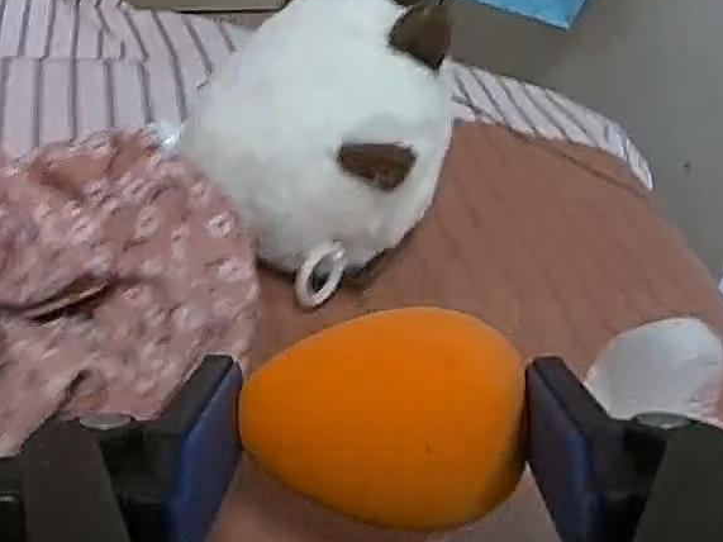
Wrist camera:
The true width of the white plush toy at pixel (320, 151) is 7.3 cm.
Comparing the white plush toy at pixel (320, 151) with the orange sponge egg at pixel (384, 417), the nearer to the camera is the orange sponge egg.
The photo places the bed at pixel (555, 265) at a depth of 29.6 cm.
